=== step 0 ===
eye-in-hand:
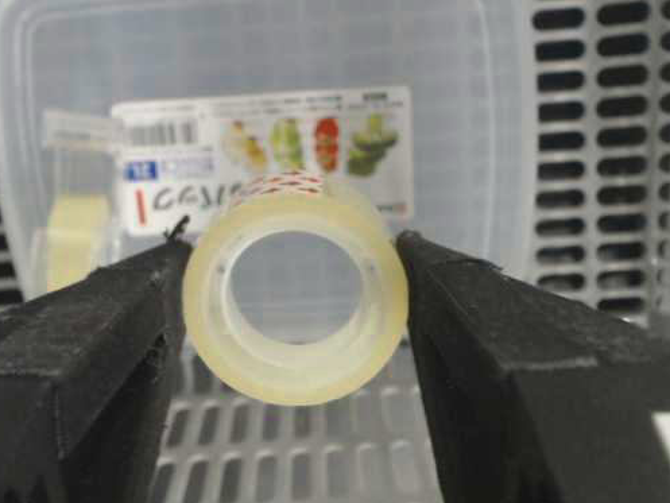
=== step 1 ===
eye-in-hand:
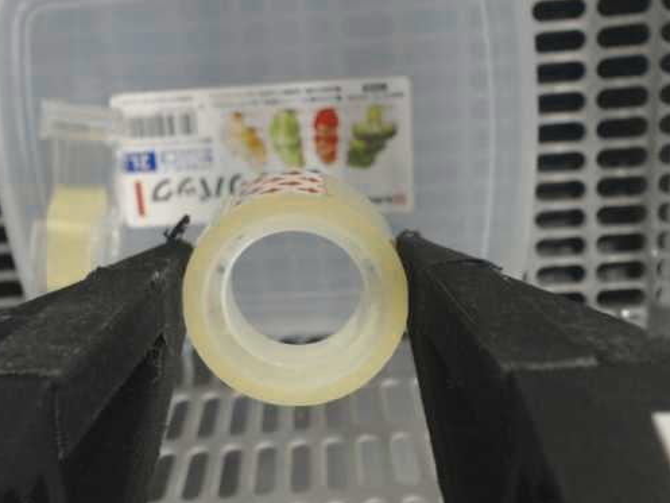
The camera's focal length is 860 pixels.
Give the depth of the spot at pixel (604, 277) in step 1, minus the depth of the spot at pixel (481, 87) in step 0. 5.2 centimetres
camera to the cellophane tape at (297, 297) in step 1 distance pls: 35.5 centimetres
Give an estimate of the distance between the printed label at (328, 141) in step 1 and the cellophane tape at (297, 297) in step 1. 6.7 centimetres
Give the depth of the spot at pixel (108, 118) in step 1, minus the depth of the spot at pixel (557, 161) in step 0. -6.3 centimetres
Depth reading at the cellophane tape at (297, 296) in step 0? 35.5 centimetres
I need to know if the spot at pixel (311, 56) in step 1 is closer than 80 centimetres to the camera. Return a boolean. true
